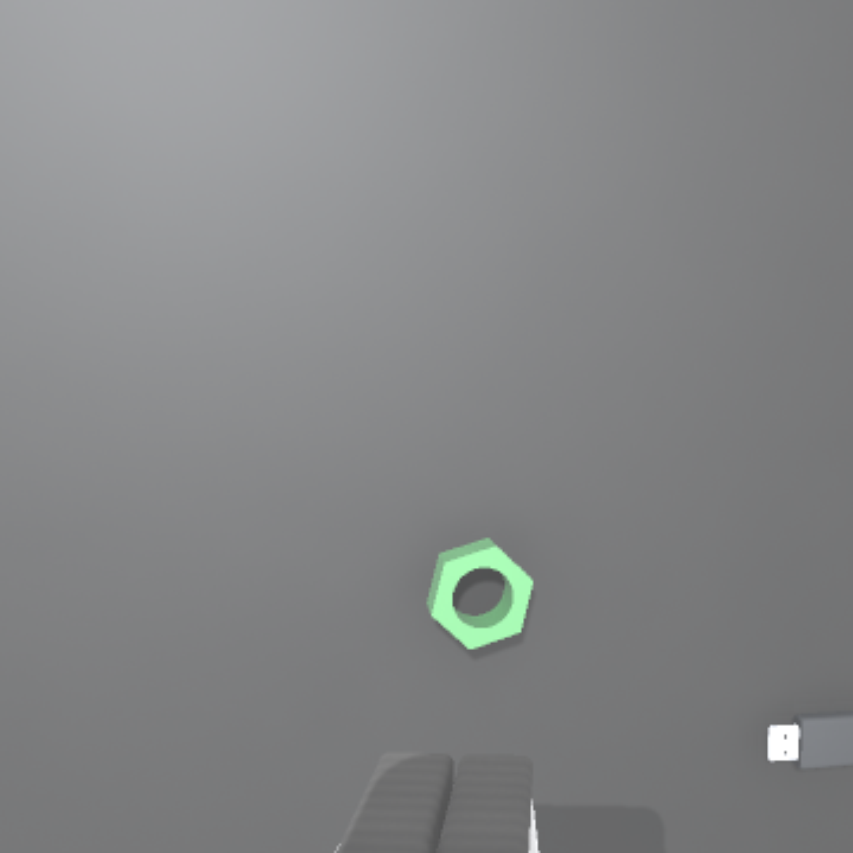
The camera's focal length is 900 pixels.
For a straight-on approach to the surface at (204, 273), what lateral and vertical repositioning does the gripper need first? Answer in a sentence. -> In the wrist camera view, aligning the jaws with the surface at (204, 273) takes a move of 5.8 cm to the left and 7.6 cm up.
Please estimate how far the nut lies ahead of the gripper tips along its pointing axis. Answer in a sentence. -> The nut lies ahead of the gripper tips, along the gripper axis, by 8.4 cm.
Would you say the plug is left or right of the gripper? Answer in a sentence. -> To line up with the plug, the gripper must shift right.
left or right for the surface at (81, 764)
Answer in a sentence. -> The side of the gripper that the surface at (81, 764) is on is the left.
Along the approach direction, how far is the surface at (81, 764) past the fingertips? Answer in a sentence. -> The approach-axis offset between the TCP and the surface at (81, 764) is 7.2 cm.
